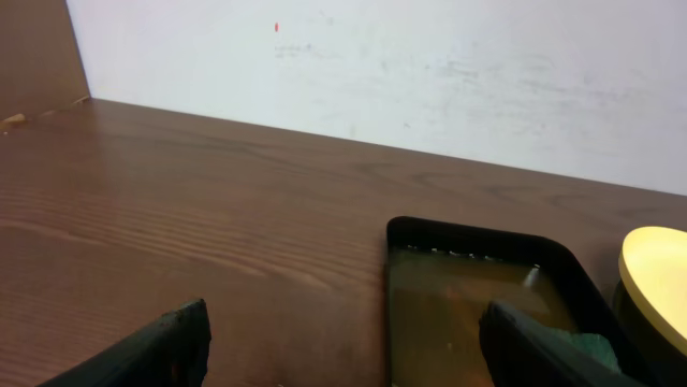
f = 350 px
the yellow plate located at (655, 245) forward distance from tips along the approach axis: 0.236 m
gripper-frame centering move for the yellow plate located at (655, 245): 0.329 m right and 0.139 m down
